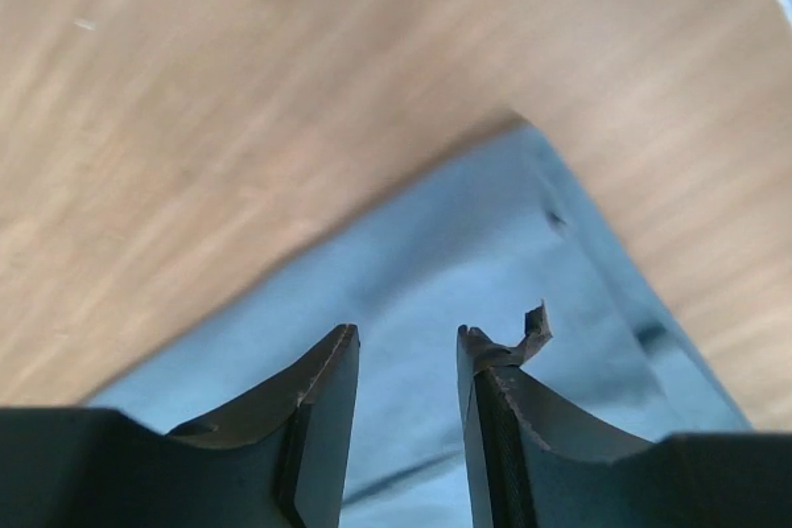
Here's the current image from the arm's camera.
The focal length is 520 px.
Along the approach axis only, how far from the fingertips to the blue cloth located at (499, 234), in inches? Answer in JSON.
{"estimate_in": 3}
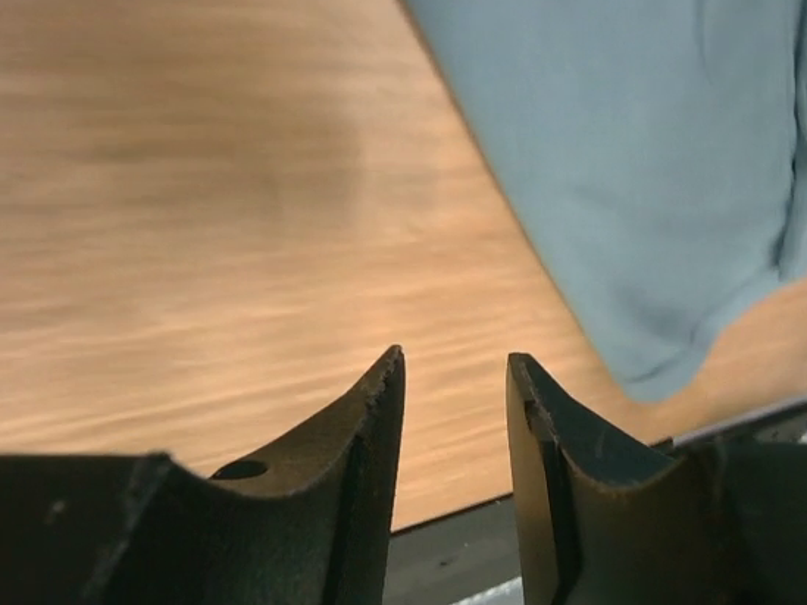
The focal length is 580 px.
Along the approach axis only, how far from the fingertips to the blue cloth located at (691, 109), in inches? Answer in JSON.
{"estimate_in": 4}
